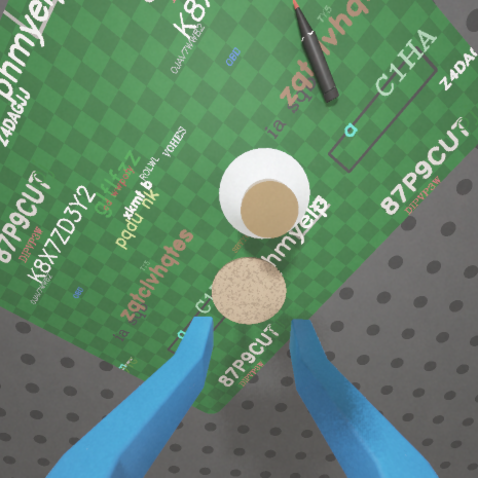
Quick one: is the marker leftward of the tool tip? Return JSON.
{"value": false}
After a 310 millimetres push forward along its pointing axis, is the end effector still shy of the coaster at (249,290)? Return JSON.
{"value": false}
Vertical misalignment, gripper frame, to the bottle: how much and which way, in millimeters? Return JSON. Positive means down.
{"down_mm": -65}
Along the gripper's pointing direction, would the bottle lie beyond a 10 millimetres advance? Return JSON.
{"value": true}
